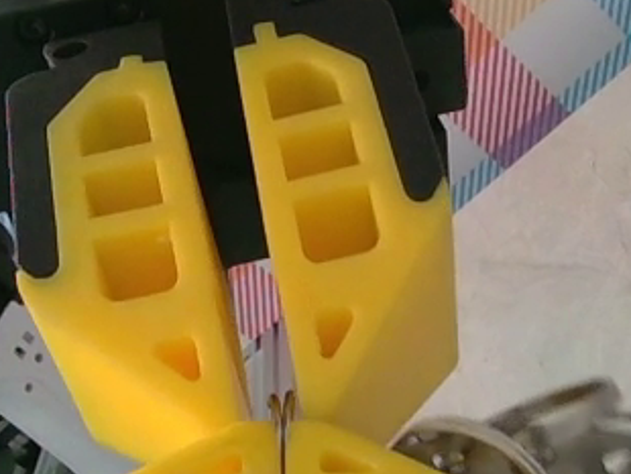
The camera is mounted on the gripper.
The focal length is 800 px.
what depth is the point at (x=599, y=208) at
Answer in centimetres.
Approximately 64 cm.
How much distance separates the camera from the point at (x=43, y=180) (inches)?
Maybe 4 in.
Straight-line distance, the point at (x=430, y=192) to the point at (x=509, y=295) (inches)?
It comes to 22 in.
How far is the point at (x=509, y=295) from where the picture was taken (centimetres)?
Roughly 66 cm from the viewpoint.
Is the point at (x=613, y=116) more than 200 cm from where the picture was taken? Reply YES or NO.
NO.
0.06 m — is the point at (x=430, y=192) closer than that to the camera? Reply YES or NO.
NO.
